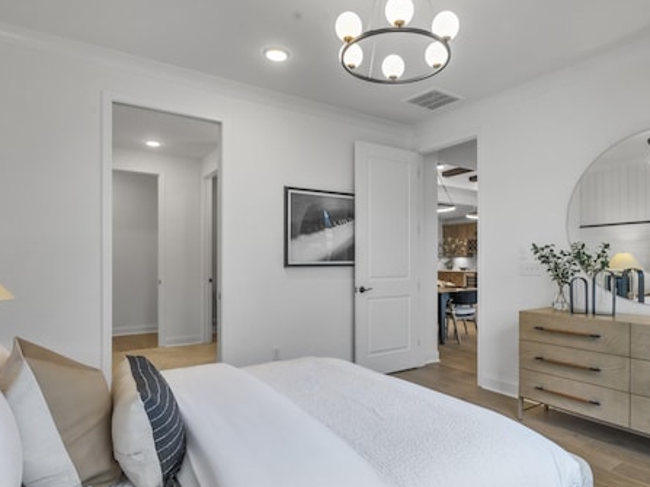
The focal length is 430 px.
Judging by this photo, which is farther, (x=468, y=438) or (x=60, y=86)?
(x=60, y=86)

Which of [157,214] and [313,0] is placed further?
[157,214]

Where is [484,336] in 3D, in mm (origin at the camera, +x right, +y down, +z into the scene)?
(1464, 851, 3775)

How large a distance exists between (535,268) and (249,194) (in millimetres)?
2481

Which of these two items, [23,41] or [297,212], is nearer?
[23,41]

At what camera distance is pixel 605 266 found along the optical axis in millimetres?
2846

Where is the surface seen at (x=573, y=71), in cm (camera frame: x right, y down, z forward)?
(190, -130, 317)

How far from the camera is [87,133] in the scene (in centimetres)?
320

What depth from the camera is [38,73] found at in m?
3.08

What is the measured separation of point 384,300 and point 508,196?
154 centimetres

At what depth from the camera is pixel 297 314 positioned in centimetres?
395

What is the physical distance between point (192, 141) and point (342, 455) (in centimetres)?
484

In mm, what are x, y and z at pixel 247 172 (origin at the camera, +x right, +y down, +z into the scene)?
(-644, -603, 3791)

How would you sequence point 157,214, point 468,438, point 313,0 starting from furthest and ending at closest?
point 157,214 > point 313,0 > point 468,438

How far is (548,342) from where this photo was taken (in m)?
2.85

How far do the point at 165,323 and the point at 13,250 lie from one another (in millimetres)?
3150

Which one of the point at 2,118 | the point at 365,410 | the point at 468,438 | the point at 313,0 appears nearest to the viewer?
the point at 468,438

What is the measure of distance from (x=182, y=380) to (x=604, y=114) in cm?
326

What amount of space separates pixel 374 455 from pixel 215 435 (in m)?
0.47

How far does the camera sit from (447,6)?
2.50 metres

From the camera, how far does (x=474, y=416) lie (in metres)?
1.45

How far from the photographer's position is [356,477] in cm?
105

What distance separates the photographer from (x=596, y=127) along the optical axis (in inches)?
120
